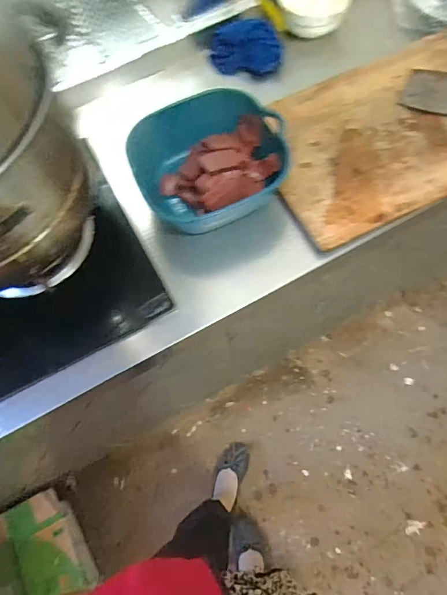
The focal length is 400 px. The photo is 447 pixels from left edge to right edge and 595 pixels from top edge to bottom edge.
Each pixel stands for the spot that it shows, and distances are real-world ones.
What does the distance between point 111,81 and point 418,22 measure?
68.3cm

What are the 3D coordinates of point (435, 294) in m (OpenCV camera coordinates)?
(0.740, -0.009, 1.399)

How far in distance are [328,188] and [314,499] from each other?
0.96 metres

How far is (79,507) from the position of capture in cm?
120.6

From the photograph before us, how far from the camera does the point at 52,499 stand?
1103mm

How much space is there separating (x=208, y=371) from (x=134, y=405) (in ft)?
0.86

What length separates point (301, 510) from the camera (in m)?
1.20

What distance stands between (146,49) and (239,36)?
0.671 ft

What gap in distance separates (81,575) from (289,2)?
4.754 feet

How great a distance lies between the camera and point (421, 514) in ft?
3.82

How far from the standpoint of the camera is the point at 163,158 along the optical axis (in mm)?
710

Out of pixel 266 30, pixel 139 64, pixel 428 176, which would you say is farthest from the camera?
pixel 139 64

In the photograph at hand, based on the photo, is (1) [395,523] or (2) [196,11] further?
(1) [395,523]

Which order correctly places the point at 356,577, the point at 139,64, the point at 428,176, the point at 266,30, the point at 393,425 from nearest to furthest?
the point at 428,176 → the point at 266,30 → the point at 139,64 → the point at 356,577 → the point at 393,425

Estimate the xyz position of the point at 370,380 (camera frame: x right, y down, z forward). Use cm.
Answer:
(48.7, 27.5, 132.6)

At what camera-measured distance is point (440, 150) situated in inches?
27.09

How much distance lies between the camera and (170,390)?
132.6 cm

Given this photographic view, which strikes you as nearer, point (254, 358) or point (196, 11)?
point (196, 11)

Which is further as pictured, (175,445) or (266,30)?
(175,445)

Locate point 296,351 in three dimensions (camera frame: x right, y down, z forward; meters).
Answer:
(0.247, 0.183, 1.353)

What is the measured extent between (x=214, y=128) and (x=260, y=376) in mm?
845

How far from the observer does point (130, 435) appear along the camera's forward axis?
1.28m

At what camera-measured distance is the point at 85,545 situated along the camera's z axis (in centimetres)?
117.5
